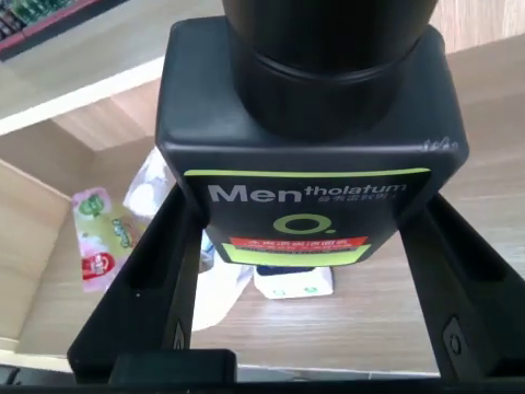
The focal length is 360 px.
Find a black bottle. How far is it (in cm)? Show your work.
Pixel: (313, 142)
Edges: (156, 132), (464, 132)
Size in pixels = 464 - 156 = 308 px
Physical size ≈ 6.3 cm
Distance from the camera = focal length × physical size / size in pixels = 360 × 6.3 / 308 = 7.4 cm
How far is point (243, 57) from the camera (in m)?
0.061
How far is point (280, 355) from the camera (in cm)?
44.2
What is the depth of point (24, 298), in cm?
69.0
